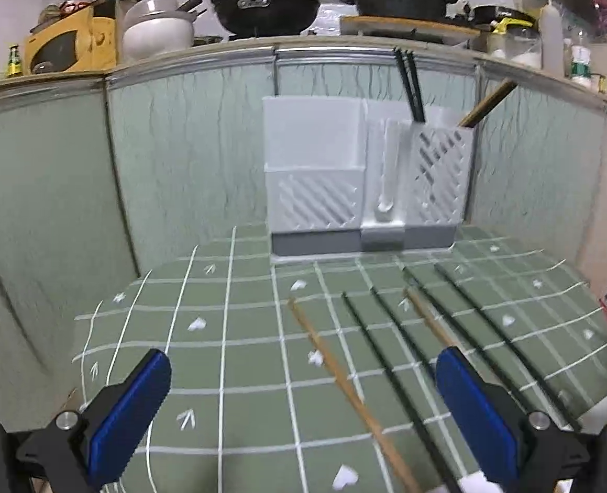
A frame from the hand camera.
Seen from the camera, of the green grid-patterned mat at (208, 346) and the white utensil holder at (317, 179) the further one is the white utensil holder.
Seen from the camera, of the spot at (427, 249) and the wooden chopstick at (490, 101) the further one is the spot at (427, 249).
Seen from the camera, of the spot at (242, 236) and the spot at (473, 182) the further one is the spot at (473, 182).
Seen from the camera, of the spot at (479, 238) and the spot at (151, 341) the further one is the spot at (479, 238).
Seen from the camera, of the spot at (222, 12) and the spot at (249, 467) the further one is the spot at (222, 12).
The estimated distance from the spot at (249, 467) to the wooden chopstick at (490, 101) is 40 centimetres.
